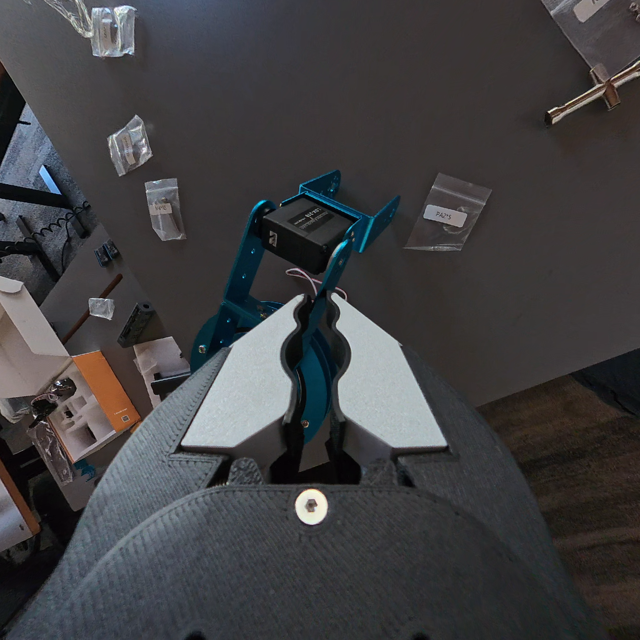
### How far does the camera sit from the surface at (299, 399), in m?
0.185 m.

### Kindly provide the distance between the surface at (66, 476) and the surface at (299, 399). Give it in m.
1.626 m.

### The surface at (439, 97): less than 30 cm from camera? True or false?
True.

